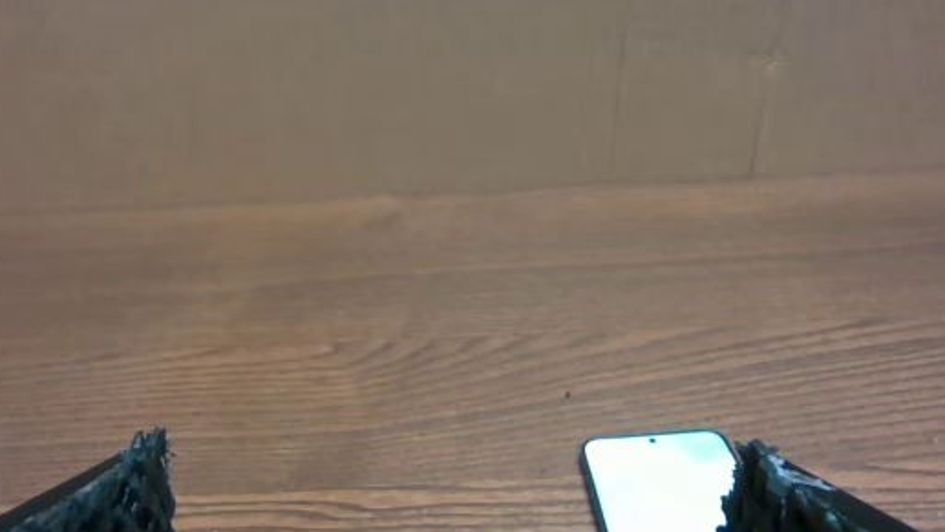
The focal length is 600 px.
left/right distance from the fingertips to the phone
Reply in plain English.
From here, 10.1 centimeters right.

Give the along-axis distance from the fingertip plane to the phone. Reply in plain English.
14.6 centimeters or so.

